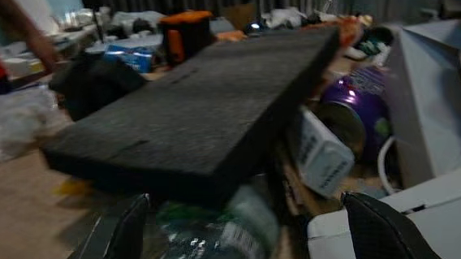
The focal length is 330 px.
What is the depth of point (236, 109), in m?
0.203
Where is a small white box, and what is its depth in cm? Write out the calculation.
Position in the image: (324, 160)
Edges: (299, 169), (333, 134)
Apparent size = sqrt((333 - 299)^2 + (169 - 134)^2) = 49 px
True size ≈ 3.0 cm
Depth = focal length * true size / apparent size = 330 * 3.0 / 49 = 20.2 cm
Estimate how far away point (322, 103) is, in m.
0.257
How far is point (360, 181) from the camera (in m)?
0.229
